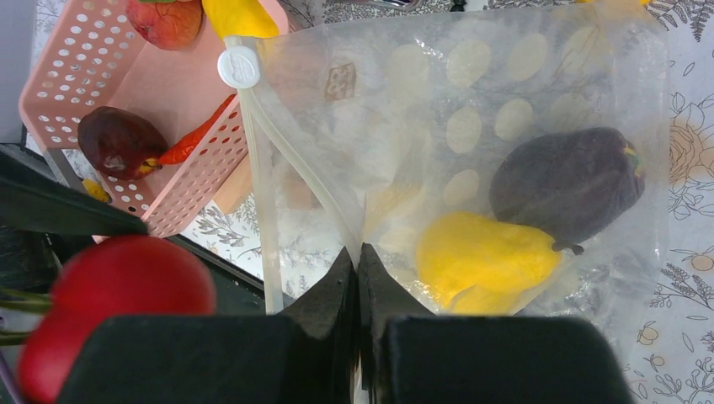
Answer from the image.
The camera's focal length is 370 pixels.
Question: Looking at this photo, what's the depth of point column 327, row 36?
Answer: 29.7cm

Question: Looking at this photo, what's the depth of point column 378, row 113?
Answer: 29.6cm

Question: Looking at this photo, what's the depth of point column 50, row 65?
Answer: 36.9cm

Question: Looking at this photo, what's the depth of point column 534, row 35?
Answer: 26.2cm

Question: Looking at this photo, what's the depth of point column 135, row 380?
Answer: 3.1cm

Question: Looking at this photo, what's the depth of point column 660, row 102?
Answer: 24.2cm

